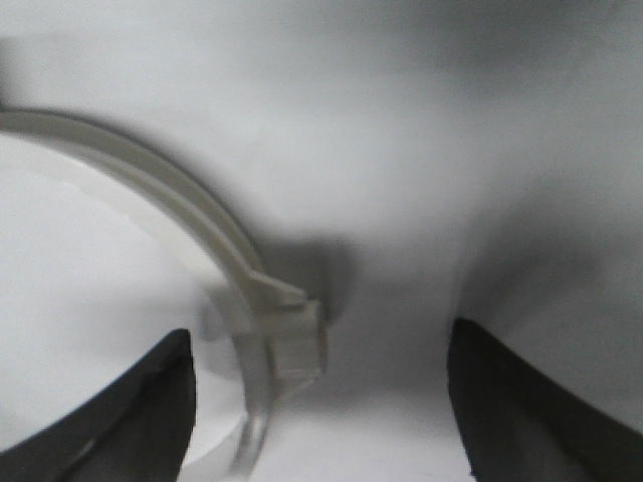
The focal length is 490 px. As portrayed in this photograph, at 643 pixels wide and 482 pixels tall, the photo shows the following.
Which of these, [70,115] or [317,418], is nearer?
[70,115]

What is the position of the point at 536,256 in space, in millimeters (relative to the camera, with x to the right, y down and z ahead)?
(49, 6, 113)

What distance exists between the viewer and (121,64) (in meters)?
0.103

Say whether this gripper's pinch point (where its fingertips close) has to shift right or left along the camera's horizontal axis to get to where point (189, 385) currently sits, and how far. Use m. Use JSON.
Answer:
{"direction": "left", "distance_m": 0.030}

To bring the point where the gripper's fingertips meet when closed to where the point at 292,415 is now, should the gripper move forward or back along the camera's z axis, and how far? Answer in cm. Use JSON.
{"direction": "forward", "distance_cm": 2.0}

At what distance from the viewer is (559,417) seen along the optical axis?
0.244ft

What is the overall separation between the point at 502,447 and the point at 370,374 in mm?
46

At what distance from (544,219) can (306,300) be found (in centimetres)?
5.6

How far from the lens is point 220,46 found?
0.101 m

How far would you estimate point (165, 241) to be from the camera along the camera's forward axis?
102 millimetres

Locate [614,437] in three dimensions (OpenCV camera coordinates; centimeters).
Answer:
(4.1, 2.9, 6.9)

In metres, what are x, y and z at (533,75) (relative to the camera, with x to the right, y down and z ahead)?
(0.043, -0.030, 0.099)

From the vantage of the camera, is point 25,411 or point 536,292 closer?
point 536,292

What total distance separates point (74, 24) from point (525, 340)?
0.123m

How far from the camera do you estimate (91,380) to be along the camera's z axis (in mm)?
138

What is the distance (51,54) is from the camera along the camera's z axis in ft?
0.340

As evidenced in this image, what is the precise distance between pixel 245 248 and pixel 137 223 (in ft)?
0.081

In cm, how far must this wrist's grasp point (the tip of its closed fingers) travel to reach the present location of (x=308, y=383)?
1.2

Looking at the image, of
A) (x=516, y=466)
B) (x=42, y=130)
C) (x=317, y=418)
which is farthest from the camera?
(x=317, y=418)

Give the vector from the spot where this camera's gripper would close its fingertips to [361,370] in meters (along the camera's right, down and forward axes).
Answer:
(0.008, 0.005, 0.013)

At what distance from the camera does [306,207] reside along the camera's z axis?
0.371 feet

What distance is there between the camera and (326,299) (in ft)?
0.400

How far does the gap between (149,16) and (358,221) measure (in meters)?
0.061

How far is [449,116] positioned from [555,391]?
5.5 cm

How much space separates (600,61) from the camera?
0.097 m

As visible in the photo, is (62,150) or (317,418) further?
(317,418)

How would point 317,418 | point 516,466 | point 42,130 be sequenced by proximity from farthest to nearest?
point 317,418
point 42,130
point 516,466
